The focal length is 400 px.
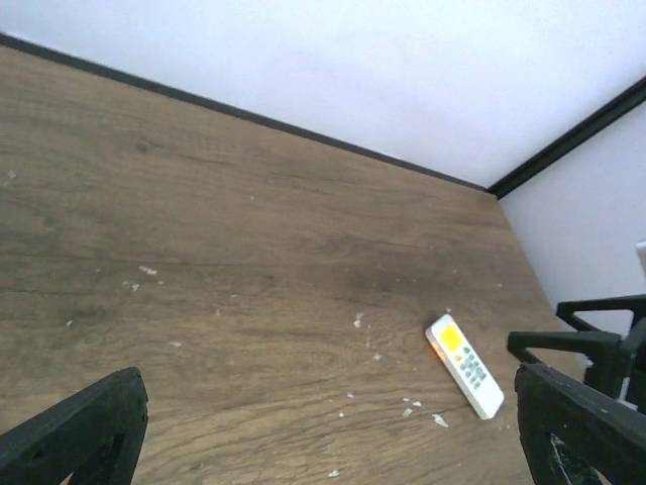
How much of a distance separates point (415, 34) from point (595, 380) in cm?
45.3

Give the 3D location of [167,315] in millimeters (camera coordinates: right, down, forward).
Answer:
(-138, 60, 340)

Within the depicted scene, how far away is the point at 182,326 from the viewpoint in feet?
1.125

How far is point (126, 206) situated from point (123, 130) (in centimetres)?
9.8

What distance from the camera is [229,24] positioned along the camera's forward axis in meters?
0.455

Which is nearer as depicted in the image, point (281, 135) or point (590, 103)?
point (281, 135)

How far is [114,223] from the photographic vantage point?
1.167 feet

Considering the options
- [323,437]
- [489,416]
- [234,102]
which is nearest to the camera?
[323,437]

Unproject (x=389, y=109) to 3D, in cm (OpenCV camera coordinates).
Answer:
(9.9, -21.7, 62.8)

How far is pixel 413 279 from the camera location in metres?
0.560

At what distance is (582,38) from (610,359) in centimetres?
55.1

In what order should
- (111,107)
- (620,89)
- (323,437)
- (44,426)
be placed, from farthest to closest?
(620,89) → (111,107) → (323,437) → (44,426)

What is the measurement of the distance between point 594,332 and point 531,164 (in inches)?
26.42

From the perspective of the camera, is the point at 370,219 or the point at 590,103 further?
the point at 590,103

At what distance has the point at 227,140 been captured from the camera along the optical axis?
49.4 cm

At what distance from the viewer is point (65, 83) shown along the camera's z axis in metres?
0.403

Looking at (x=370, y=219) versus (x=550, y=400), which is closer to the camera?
(x=550, y=400)

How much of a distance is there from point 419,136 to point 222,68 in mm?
360

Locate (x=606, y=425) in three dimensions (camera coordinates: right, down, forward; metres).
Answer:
(0.047, 0.030, 0.066)

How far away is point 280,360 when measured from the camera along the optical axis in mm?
380

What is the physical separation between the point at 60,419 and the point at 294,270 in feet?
1.245

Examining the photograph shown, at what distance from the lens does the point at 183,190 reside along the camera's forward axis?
417 mm

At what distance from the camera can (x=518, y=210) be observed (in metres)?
0.886
